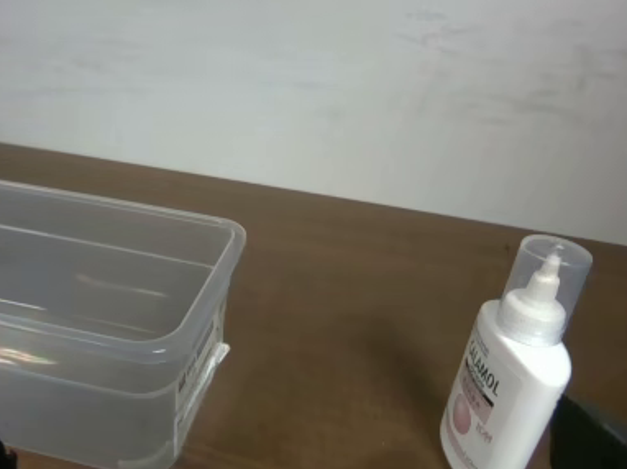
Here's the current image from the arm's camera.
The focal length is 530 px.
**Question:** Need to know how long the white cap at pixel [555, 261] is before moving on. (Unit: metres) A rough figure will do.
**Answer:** 0.05 m

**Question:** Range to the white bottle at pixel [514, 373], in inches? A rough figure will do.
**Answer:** 9 in

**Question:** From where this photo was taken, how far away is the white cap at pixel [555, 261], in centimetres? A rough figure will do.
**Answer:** 23 cm

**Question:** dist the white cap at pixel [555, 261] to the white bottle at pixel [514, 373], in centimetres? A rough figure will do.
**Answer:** 5 cm

